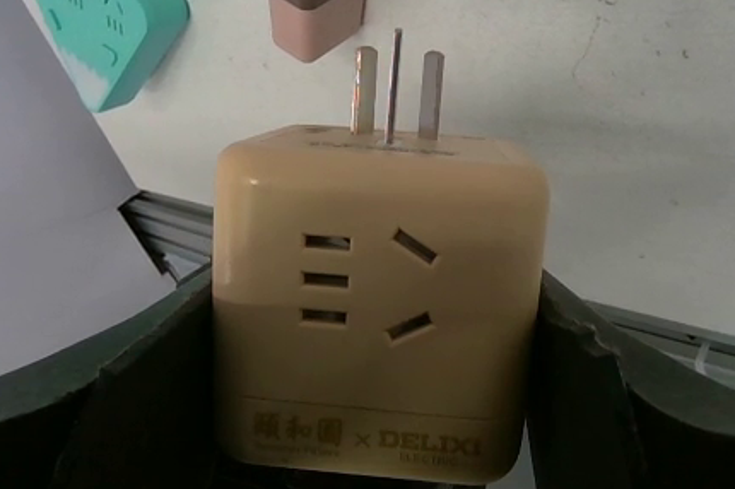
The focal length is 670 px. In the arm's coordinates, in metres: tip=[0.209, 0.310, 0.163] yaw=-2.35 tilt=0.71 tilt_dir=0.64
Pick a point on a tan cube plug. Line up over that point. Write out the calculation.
Tan cube plug: pixel (380, 255)
Spot straight below the gripper: (670, 22)
Gap right in the picture ≈ 0.015 m (as if seen from straight overhead; perspective puts the point's pixel left of the landing spot)
Gap up in the picture ≈ 0.033 m (as if seen from straight overhead; perspective puts the point's pixel below the landing spot)
Picture right, in the arm's axes = (cos(yaw), sin(yaw)) = (cos(-2.35), sin(-2.35)) = (-0.703, -0.711)
Picture up, in the arm's axes = (-sin(yaw), cos(yaw)) = (0.711, -0.703)
Move = gap right × picture right + gap up × picture up = 0.015 × (-0.703, -0.711) + 0.033 × (0.711, -0.703) = (0.013, -0.034) m
New position = tip + move = (0.209, 0.310) + (0.013, -0.034) = (0.222, 0.276) m
Length of the move = √(0.013² + (-0.034)²) = 0.036 m
Already lined up (within 0.02 m)? 0.036 ≥ 0.02, so no
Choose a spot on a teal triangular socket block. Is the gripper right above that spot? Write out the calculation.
Teal triangular socket block: pixel (113, 16)
Spot straight below the gripper: (670, 22)
Gap right in the picture ≈ -0.322 m
Gap up in the picture ≈ -0.096 m
Picture right, in the arm's axes = (cos(yaw), sin(yaw)) = (cos(-2.35), sin(-2.35)) = (-0.703, -0.711)
Picture up, in the arm's axes = (-sin(yaw), cos(yaw)) = (0.711, -0.703)
Move = gap right × picture right + gap up × picture up = -0.322 × (-0.703, -0.711) + (-0.096) × (0.711, -0.703) = (0.158, 0.296) m
New position = tip + move = (0.209, 0.310) + (0.158, 0.296) = (0.367, 0.606) m
Length of the move = √(0.158² + 0.296²) = 0.336 m
Lined up (within 0.02 m)? 0.336 ≥ 0.02, so no
